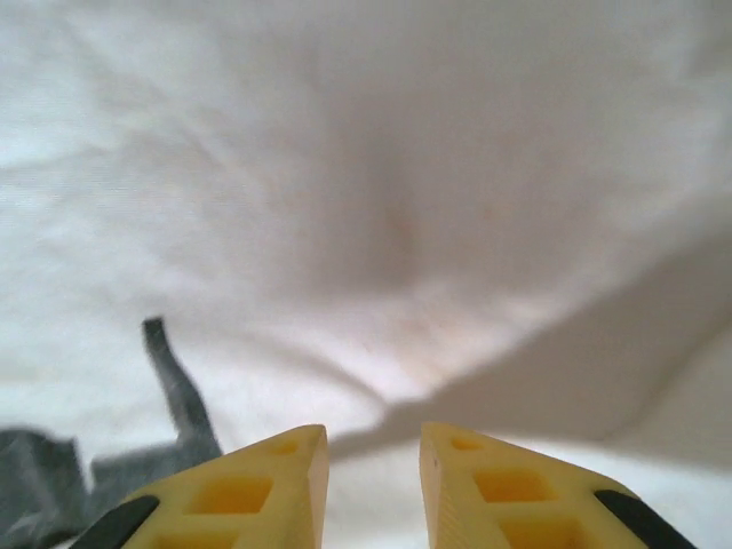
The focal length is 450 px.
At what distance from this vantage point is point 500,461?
0.072 meters

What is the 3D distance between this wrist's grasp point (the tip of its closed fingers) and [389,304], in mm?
44

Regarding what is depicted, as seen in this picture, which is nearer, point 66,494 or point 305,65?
point 305,65

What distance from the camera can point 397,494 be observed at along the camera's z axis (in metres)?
0.137

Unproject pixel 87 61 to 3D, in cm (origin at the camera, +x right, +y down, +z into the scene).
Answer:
(-7.7, -5.8, 12.1)

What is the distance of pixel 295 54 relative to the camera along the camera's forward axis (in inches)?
4.63

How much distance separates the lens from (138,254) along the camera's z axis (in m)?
0.129

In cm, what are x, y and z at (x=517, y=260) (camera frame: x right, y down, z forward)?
(4.1, -0.4, 12.4)

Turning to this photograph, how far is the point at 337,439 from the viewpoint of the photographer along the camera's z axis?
13.5 cm

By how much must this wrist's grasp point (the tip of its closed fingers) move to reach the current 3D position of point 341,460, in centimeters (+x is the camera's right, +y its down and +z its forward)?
(-1.0, 2.1, 4.3)

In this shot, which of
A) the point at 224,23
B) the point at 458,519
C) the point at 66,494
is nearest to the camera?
the point at 458,519

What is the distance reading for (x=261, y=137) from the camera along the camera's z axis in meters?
0.122

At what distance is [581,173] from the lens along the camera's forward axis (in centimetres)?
11.9

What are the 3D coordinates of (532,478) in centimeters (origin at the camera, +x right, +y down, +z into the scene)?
(2.6, 3.2, 7.0)

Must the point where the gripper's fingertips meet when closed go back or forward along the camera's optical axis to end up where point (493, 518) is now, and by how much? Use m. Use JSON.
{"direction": "back", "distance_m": 0.036}

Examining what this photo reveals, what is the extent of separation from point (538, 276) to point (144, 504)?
0.345 feet

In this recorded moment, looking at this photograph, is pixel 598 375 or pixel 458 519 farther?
pixel 598 375

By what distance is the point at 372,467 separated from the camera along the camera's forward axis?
13.6 centimetres

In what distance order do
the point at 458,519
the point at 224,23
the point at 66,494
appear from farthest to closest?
the point at 66,494, the point at 224,23, the point at 458,519

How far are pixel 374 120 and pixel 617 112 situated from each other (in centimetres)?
6.4

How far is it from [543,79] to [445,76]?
26 millimetres

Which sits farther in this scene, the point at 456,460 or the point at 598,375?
the point at 598,375

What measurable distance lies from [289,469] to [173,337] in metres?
0.078

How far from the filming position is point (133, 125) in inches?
4.84

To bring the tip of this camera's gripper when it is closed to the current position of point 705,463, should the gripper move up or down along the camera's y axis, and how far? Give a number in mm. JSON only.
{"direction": "down", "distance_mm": 20}

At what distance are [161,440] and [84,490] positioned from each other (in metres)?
0.033
